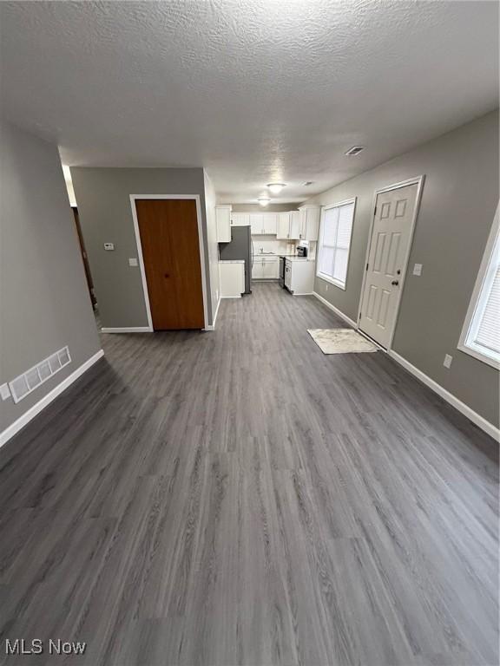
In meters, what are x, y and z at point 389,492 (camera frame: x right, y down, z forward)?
(0.89, 1.02, 1.62)

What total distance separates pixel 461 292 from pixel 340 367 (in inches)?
55.5

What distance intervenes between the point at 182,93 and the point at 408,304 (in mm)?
3017

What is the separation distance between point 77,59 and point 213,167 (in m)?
2.47

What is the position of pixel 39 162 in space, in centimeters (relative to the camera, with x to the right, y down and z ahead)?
(-203, -165, 246)

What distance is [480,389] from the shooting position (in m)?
2.14

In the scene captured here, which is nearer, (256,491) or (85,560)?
(85,560)

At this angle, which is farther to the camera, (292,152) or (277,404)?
(292,152)

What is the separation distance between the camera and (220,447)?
6.46ft

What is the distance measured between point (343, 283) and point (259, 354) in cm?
256

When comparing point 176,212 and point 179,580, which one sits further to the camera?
point 176,212

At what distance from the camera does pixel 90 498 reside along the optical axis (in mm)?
1591

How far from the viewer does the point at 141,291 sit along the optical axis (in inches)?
163

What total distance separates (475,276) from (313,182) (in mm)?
3628

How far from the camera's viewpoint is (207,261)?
160 inches

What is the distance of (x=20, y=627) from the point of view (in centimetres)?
105

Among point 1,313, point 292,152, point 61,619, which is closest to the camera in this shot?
point 61,619

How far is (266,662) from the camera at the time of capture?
96 centimetres

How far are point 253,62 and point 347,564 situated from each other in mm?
2743

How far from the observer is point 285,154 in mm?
3102

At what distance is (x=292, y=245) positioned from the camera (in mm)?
8383

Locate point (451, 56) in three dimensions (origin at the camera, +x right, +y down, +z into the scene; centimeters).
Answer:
(112, -154, 141)

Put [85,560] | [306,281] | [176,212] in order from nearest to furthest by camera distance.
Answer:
[85,560] < [176,212] < [306,281]
